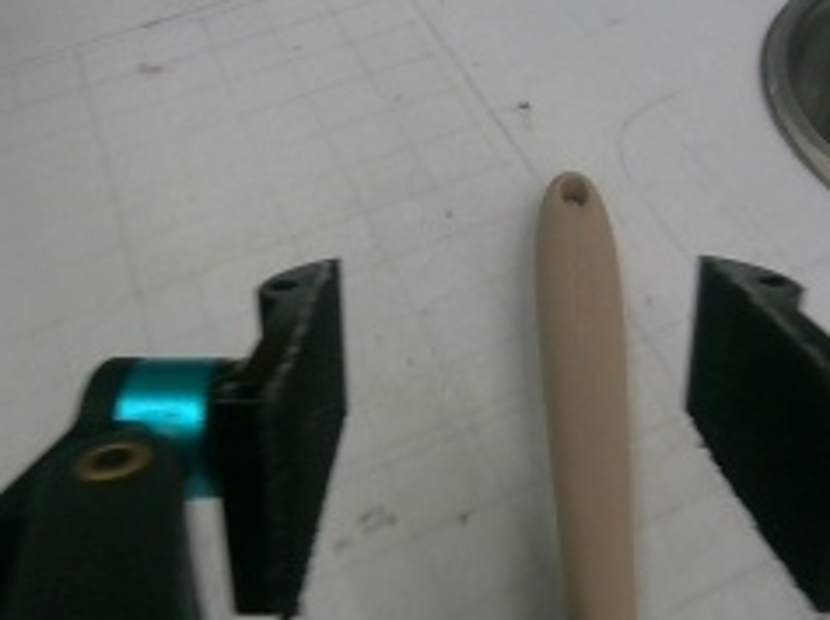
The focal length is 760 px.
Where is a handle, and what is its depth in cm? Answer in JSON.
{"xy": [579, 281], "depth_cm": 20.3}
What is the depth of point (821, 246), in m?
0.222
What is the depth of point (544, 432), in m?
0.193
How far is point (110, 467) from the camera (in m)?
0.066
